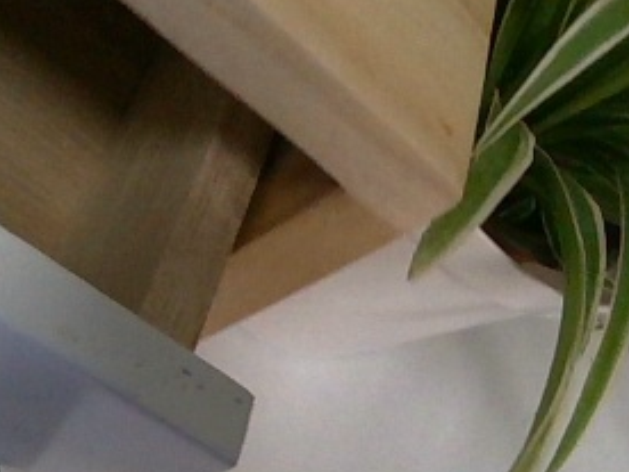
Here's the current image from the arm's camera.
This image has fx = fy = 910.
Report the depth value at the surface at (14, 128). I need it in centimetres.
16.6 cm
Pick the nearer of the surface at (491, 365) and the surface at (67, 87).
The surface at (67, 87)
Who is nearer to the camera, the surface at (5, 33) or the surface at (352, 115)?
The surface at (352, 115)
